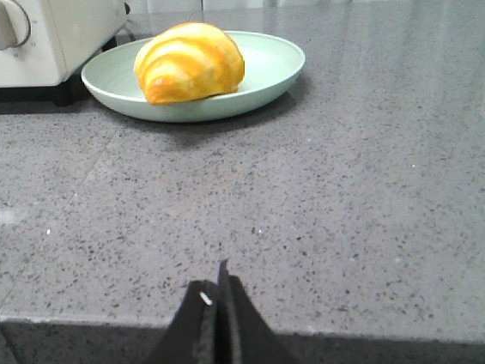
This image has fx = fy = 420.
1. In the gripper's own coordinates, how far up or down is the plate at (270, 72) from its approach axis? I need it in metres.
0.040 m up
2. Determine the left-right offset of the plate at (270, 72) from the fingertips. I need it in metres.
0.054 m to the right
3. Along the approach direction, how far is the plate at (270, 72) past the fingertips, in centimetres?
31.6 cm
